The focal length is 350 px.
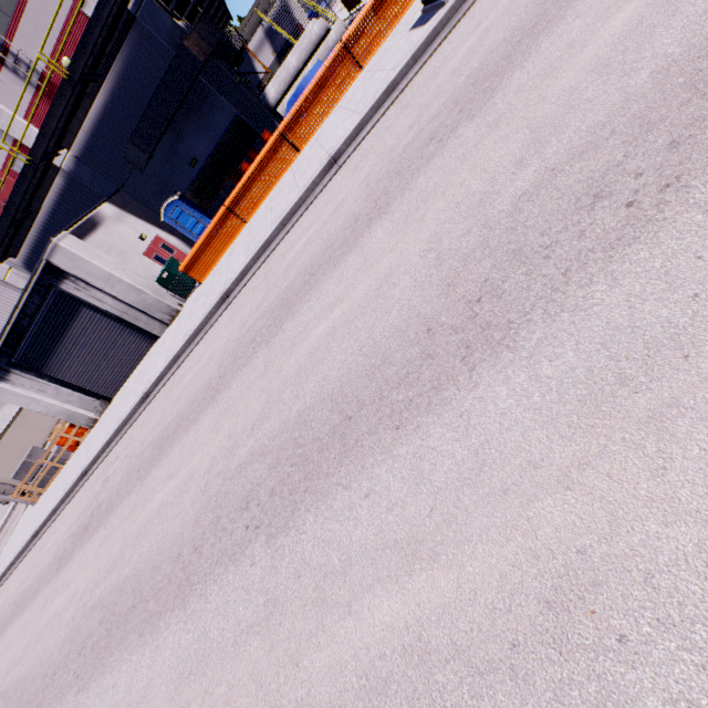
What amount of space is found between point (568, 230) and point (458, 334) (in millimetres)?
1244

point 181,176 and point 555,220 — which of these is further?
point 181,176

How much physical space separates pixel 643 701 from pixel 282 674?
2.60m

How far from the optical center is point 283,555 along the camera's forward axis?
363 centimetres

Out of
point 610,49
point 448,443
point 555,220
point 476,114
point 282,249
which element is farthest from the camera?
point 282,249

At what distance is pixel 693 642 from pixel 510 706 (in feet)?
3.05

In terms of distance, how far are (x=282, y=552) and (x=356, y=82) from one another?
13.5 meters

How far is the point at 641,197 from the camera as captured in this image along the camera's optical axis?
8.74 ft

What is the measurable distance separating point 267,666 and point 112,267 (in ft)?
50.9

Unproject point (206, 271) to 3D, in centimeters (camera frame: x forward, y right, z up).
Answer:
(1476, -616, 344)

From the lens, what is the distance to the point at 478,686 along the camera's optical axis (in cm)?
197

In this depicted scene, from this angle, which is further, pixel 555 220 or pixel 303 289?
pixel 303 289

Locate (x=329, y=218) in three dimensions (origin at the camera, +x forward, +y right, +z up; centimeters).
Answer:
(777, -55, 297)

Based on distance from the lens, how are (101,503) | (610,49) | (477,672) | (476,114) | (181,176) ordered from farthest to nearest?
(181,176) > (101,503) > (476,114) > (610,49) > (477,672)

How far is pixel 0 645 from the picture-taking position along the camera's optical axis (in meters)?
11.1

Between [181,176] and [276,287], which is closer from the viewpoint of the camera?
[276,287]

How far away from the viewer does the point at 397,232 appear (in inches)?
204

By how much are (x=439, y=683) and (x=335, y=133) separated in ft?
38.0

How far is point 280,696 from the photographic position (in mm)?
2859

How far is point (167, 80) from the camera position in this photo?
16000 millimetres

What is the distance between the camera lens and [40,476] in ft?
64.6

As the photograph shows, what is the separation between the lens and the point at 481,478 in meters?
2.52

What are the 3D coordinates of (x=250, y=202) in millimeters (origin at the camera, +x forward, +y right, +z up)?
(13555, -3961, 5782)
